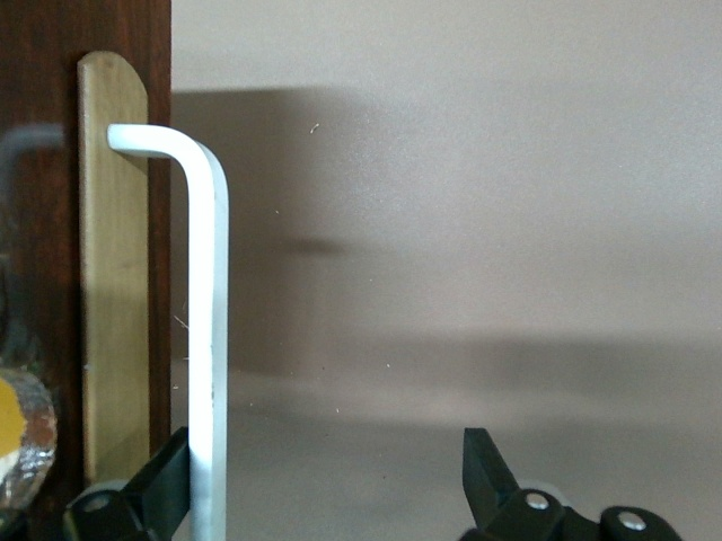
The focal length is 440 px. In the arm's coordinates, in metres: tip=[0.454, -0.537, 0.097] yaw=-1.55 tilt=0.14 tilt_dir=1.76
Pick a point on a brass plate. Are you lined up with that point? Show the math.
Brass plate: pixel (113, 283)
Spot straight below the gripper: (372, 356)
Gap right in the image ≈ -0.058 m
Gap up in the image ≈ 0.065 m
Image right, in the arm's axes = (cos(yaw), sin(yaw)) = (cos(-1.55), sin(-1.55)) = (0.021, -1.000)
Image up, in the arm's axes = (-sin(yaw), cos(yaw)) = (1.000, 0.021)
Move = gap right × image right + gap up × image up = -0.058 × (0.021, -1.000) + 0.065 × (1.000, 0.021) = (0.064, 0.059) m
Goal = tip + move = (0.454, -0.537) + (0.064, 0.059) = (0.518, -0.478) m
Length of the move = √(0.064² + 0.059²) = 0.087 m
Lined up (within 0.02 m)? 0.087 ≥ 0.02, so no
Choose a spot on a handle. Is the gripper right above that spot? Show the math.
Handle: pixel (209, 315)
Spot straight below the gripper: (372, 356)
Gap right in the image ≈ -0.028 m
Gap up in the image ≈ 0.056 m
Image right, in the arm's axes = (cos(yaw), sin(yaw)) = (cos(-1.55), sin(-1.55)) = (0.021, -1.000)
Image up, in the arm's axes = (-sin(yaw), cos(yaw)) = (1.000, 0.021)
Move = gap right × image right + gap up × image up = -0.028 × (0.021, -1.000) + 0.056 × (1.000, 0.021) = (0.055, 0.029) m
Goal = tip + move = (0.454, -0.537) + (0.055, 0.029) = (0.509, -0.508) m
Length of the move = √(0.055² + 0.029²) = 0.062 m
Lined up (within 0.02 m)? 0.062 ≥ 0.02, so no
